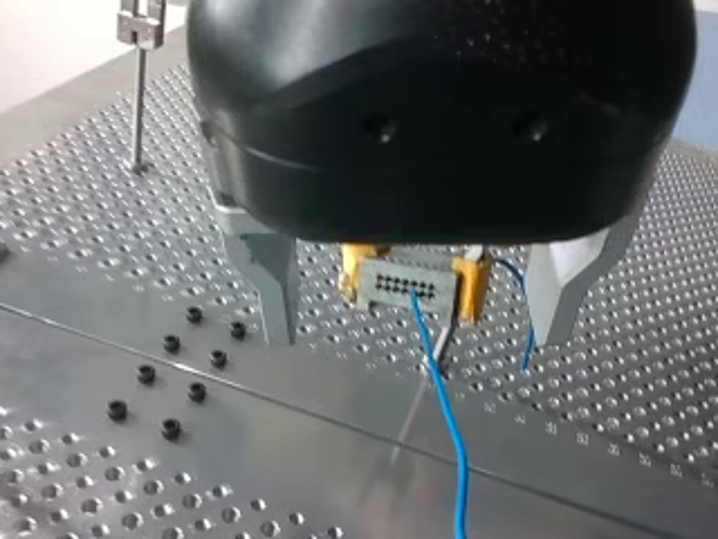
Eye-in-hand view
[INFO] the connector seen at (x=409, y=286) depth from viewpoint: 31.4 cm
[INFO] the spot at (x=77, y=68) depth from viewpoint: 164.5 cm
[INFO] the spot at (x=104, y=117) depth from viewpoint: 63.1 cm
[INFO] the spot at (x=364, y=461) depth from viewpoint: 37.2 cm
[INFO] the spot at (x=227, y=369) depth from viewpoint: 40.6 cm
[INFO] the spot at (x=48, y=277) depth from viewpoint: 43.7 cm
